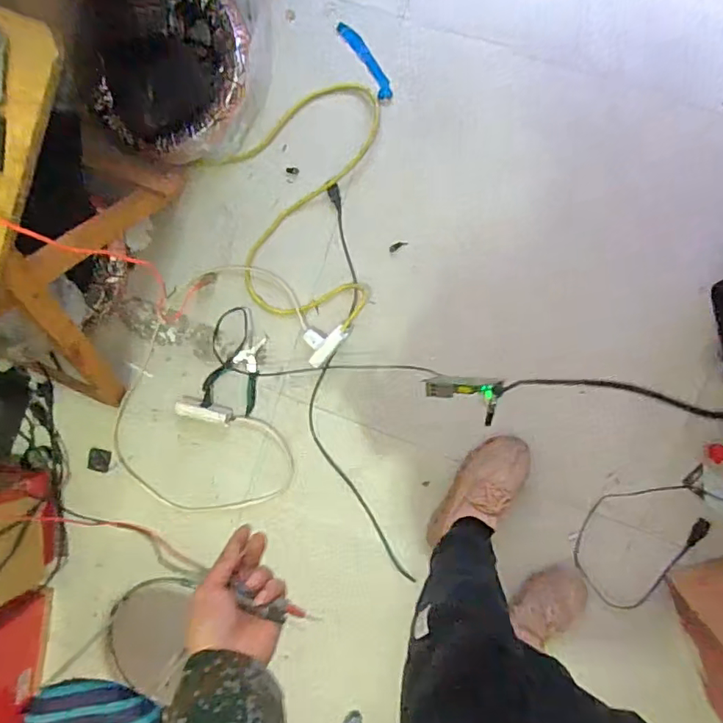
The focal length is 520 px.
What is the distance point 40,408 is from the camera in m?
1.182

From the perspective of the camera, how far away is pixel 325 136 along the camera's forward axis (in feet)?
3.387

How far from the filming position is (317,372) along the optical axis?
1.109m

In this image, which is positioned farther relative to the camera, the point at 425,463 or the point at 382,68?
the point at 425,463

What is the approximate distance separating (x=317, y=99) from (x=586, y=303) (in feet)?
2.242

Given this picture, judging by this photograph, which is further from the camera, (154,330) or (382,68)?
(154,330)

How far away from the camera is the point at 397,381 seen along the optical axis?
3.560 feet

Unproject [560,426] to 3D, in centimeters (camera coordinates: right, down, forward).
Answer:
(41.7, 13.6, 108.3)

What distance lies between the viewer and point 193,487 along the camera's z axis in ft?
3.966

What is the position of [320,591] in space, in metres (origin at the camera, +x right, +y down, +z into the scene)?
(-0.092, 0.518, 1.170)

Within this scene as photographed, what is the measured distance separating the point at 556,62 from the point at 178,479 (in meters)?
1.174

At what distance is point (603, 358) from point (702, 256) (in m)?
0.260

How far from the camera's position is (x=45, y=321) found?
85.5 centimetres

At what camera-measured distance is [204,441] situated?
1187mm

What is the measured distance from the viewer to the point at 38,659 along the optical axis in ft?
3.969

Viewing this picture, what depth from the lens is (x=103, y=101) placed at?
96.5cm

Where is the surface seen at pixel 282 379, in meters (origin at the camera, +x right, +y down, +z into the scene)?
(-0.171, 0.039, 1.122)

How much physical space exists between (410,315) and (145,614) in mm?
936

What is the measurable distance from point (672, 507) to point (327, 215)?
0.919 metres

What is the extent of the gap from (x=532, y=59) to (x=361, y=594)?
1.140 meters

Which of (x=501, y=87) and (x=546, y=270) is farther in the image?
(x=546, y=270)
